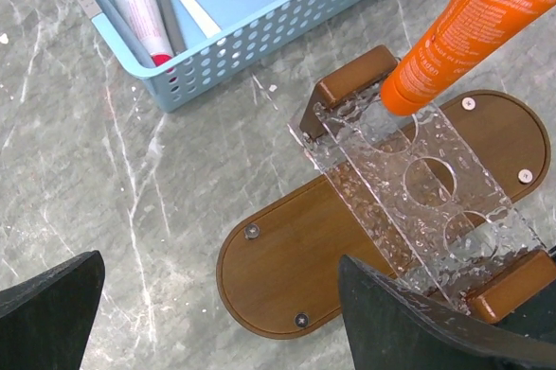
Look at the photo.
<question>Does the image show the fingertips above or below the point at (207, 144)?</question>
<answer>below</answer>
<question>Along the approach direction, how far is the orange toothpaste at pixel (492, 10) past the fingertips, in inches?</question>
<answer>3.5 inches</answer>
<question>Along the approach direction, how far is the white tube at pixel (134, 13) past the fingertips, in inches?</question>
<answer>11.2 inches</answer>
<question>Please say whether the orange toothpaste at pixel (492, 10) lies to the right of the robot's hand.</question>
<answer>yes</answer>
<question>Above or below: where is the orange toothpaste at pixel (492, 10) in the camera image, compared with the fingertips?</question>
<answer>above</answer>
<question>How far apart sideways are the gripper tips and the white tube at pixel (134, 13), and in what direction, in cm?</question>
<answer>left: 8.6 centimetres</answer>
